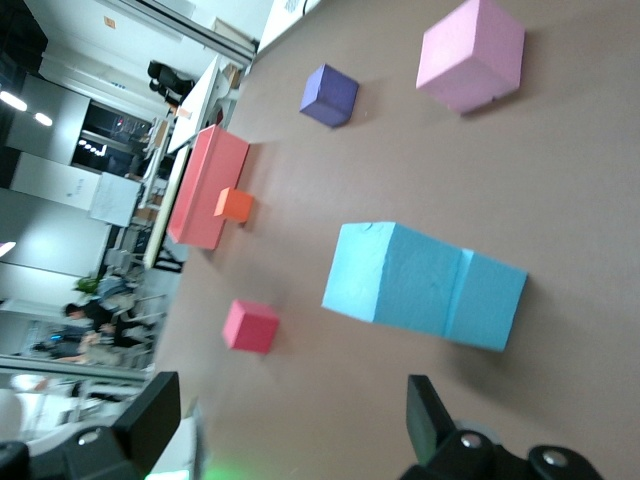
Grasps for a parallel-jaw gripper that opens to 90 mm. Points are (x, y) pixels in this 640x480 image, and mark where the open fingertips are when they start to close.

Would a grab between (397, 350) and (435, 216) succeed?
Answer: Yes

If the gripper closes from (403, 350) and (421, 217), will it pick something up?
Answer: Yes

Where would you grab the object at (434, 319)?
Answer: [[379, 337], [414, 222]]

